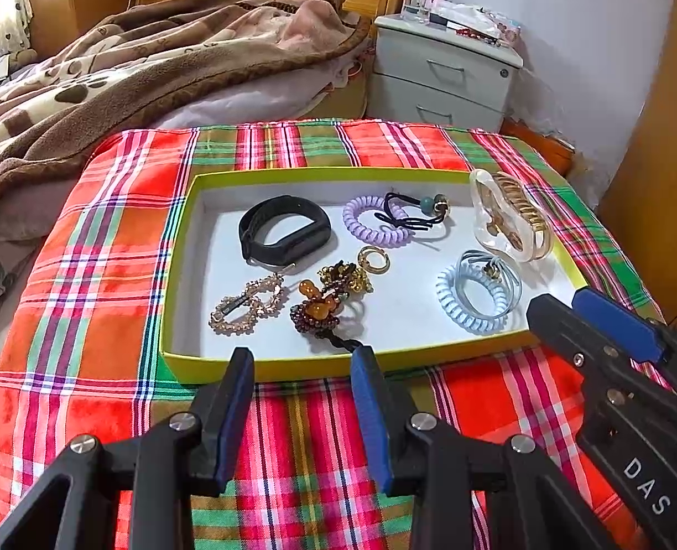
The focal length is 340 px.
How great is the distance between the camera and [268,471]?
0.14 m

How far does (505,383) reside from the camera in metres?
0.18

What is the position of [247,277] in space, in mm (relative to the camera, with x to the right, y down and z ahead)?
(-58, 2, 212)

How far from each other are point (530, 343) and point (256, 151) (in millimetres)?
288

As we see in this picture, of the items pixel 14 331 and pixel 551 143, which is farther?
pixel 551 143

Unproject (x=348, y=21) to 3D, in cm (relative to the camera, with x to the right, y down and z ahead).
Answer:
(4.9, -69.8, 75.1)

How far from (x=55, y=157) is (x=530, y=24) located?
1.43 metres

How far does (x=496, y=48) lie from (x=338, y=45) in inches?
16.64

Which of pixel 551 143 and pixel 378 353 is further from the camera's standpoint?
pixel 551 143

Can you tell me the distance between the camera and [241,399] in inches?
3.65

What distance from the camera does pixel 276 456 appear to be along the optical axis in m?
0.15

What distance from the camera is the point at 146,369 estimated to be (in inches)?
6.35

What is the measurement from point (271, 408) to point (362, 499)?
6.6 cm

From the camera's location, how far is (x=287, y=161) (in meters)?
0.30

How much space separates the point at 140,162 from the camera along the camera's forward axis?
0.28m

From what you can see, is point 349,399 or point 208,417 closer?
point 208,417

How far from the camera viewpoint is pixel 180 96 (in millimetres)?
423

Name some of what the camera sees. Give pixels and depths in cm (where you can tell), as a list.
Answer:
- small gold ring [374,258]
- gold rhinestone hair clip [245,304]: 19.6 cm
- teal bead [427,203]: 27.0 cm
- black wristband [284,229]
- purple spiral hair tie [375,226]
- pale blue spiral hair tie [472,301]
